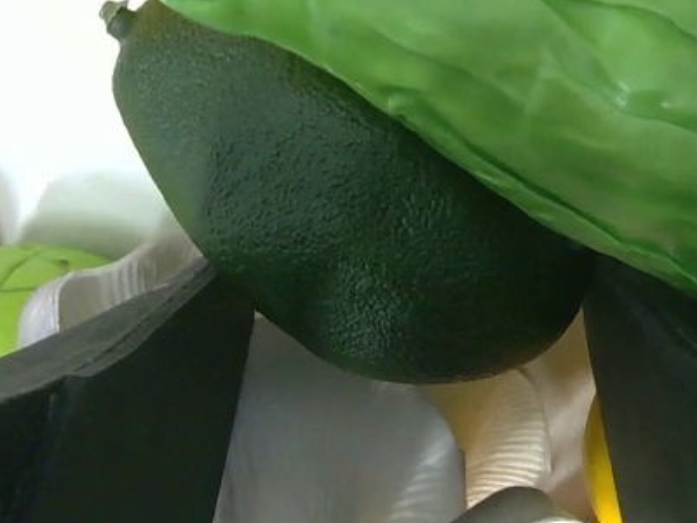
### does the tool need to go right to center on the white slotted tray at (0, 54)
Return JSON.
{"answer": false}

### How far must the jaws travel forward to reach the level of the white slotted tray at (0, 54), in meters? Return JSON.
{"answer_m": 0.043}

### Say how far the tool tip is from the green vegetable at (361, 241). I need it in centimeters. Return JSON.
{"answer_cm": 4.9}

